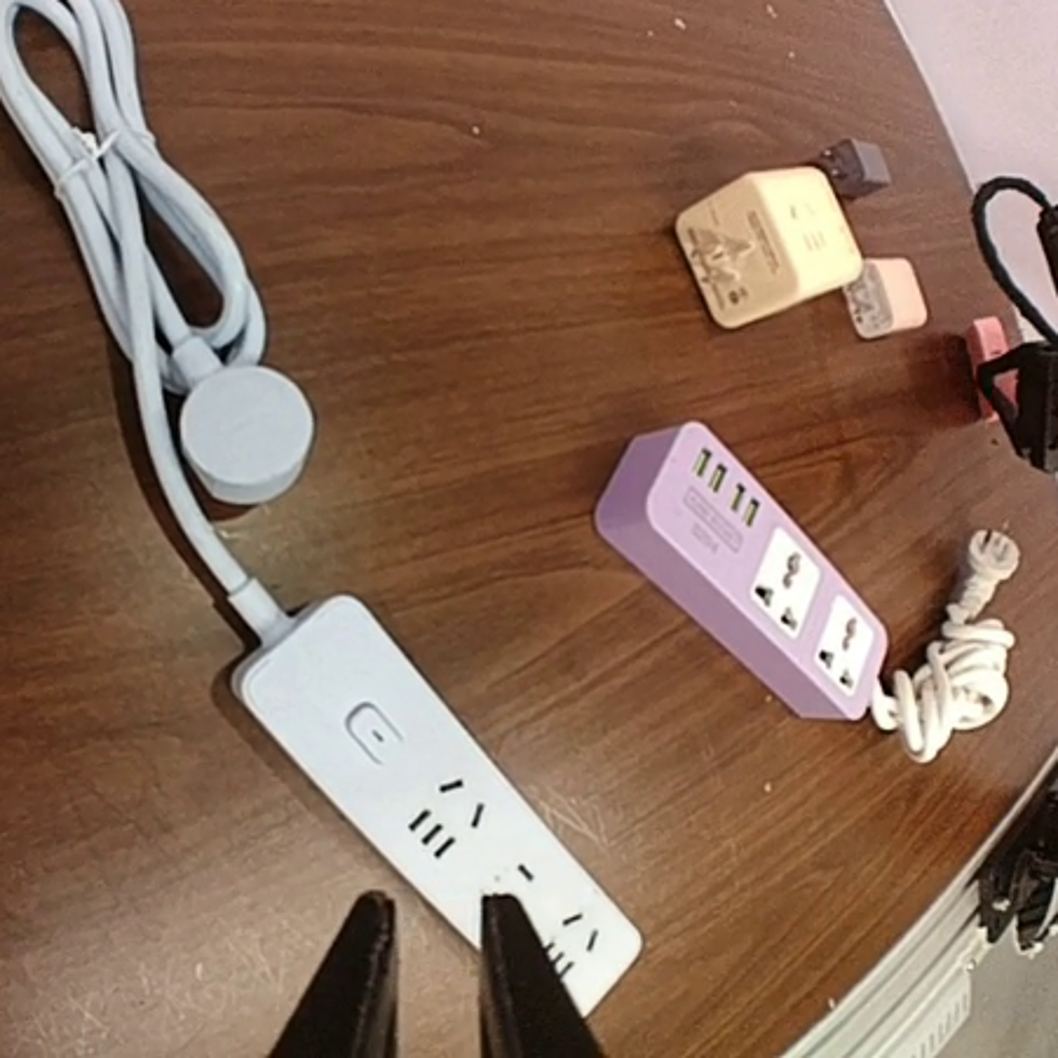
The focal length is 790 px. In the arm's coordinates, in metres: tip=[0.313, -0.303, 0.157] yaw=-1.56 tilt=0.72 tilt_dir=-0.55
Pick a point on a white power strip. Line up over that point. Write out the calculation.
White power strip: pixel (432, 798)
Where the gripper would land: (229, 765)
Error right in the picture: about 0.056 m
Error up in the picture: about -0.009 m
Picture right, in the arm's axes = (cos(yaw), sin(yaw)) = (cos(-1.56), sin(-1.56)) = (0.011, -1.000)
Picture up, in the arm's axes = (-sin(yaw), cos(yaw)) = (1.000, 0.011)
Move = error right * picture right + error up * picture up = 0.056 * (0.011, -1.000) + (-0.009) * (1.000, 0.011) = (-0.008, -0.056) m
New position = tip + move = (0.313, -0.303) + (-0.008, -0.056) = (0.305, -0.359) m
Distance to move = sqrt((-0.008)^2 + (-0.056)^2) = 0.057 m
Lined up before moving (within 0.02 m)? 0.057 >= 0.02, so no
